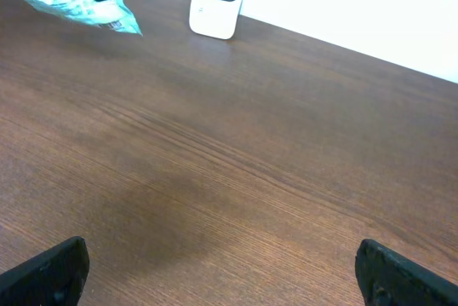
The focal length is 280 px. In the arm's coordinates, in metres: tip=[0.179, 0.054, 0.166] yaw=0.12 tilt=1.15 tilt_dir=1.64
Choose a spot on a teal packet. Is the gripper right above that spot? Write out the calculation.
Teal packet: at (103, 13)
Where the gripper would land: below the image
Error right in the image: about -0.126 m
Error up in the image: about 0.269 m
Image right, in the arm's axes = (cos(yaw), sin(yaw)) = (cos(0.12), sin(0.12)) = (0.993, 0.120)
Image up, in the arm's axes = (-sin(yaw), cos(yaw)) = (-0.120, 0.993)
Move = error right * image right + error up * image up = -0.126 * (0.993, 0.120) + 0.269 * (-0.120, 0.993) = (-0.157, 0.252) m
Goal = tip + move = (0.179, 0.054) + (-0.157, 0.252) = (0.022, 0.306) m
Distance to move = sqrt((-0.157)^2 + 0.252^2) = 0.297 m
Lined up (within 0.02 m)? 0.297 >= 0.02, so no
